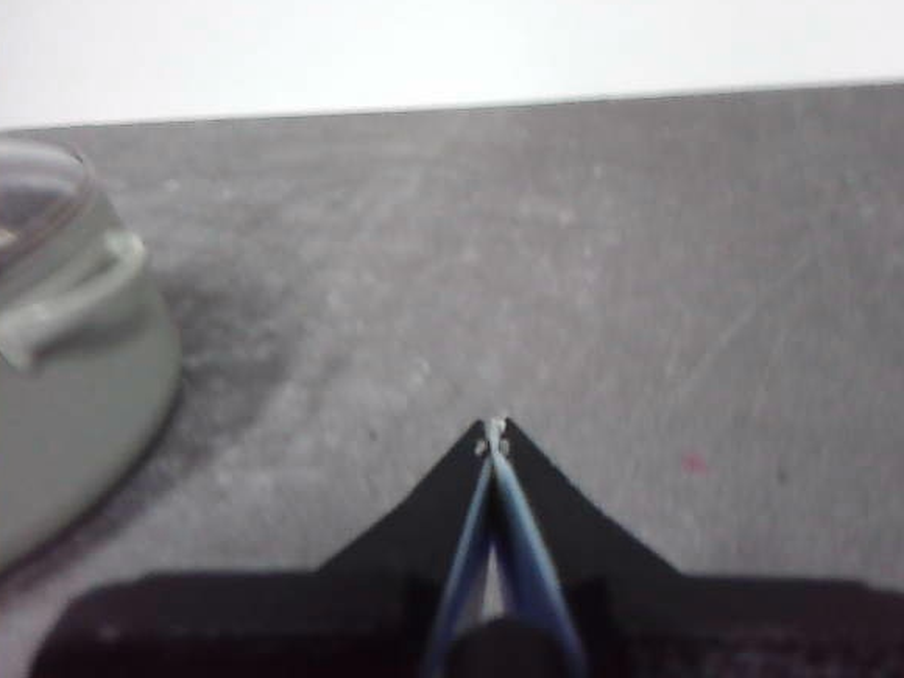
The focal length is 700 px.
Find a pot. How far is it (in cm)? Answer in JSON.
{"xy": [61, 382], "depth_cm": 29.3}
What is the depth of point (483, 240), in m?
0.520
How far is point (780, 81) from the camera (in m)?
0.709
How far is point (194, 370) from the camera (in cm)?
43.0
